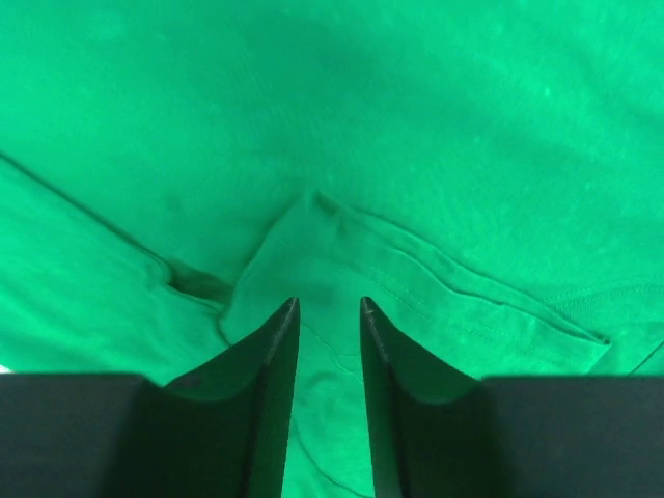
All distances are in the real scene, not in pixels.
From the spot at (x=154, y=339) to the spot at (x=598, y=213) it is 21.2 cm.
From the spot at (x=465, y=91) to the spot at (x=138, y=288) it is 16.6 cm.
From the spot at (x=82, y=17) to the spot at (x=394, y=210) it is 13.9 cm.
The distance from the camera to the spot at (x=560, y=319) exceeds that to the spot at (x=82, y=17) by 4.3 cm.
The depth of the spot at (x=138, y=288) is 19.0 cm.
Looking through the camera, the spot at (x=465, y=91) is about 15.5 cm away.
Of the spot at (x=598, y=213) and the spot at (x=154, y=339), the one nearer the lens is the spot at (x=598, y=213).
